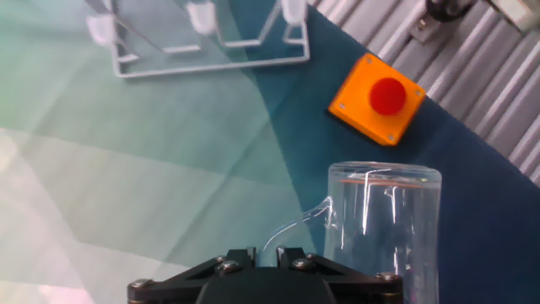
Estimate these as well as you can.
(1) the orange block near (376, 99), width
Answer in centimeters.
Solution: 8.6
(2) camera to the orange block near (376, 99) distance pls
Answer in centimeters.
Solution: 44.1
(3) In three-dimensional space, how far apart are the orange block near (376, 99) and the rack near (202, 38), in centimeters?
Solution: 23.4
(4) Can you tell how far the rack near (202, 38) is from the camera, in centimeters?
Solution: 49.5
